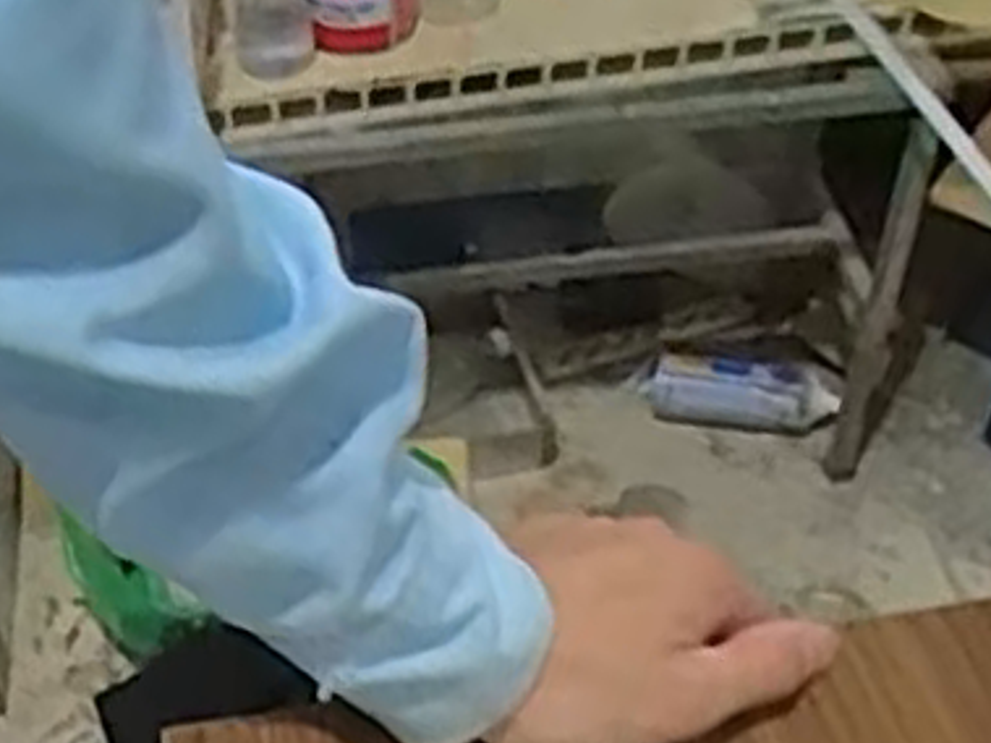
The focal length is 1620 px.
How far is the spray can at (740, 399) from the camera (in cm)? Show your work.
Edge pixels: (640, 386), (839, 403)
Actual span ≈ 21.2 cm
Span in the image = √((839 - 640)² + (403 - 386)²) = 200 px
Distance from the camera = focal length × actual span / span in the image = 1620 × 21.2 / 200 = 171.7 cm
